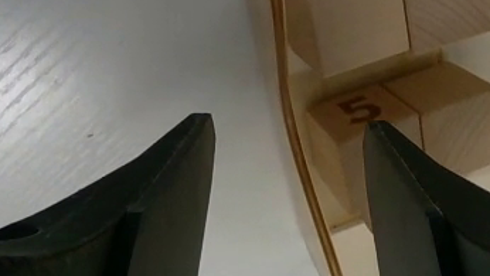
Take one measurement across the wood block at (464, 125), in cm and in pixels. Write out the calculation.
Physical size ≈ 3.8 cm
Edge pixels: (428, 68), (488, 163)
Apparent size = √((488 − 428)² + (163 − 68)²) = 112 px
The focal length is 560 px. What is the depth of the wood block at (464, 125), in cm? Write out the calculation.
Distance = focal length × physical size / apparent size = 560 × 3.8 / 112 = 19.0 cm
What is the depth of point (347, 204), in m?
0.183
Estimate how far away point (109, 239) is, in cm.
7.3
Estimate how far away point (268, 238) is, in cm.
21.4
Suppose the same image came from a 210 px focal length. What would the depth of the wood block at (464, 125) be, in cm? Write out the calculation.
Distance = focal length × physical size / apparent size = 210 × 3.8 / 112 = 7.1 cm
